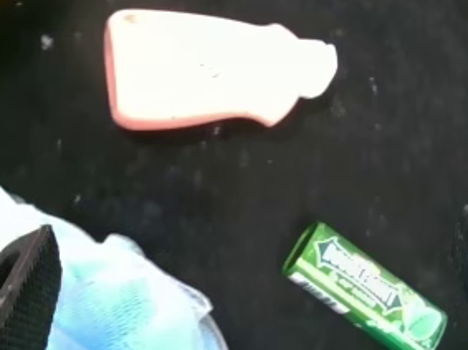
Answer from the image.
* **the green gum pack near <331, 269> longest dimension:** 0.082 m
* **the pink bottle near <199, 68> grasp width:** 0.046 m
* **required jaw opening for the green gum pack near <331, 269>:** 0.029 m
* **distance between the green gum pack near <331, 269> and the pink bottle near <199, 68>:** 0.110 m
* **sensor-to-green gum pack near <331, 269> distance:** 0.249 m
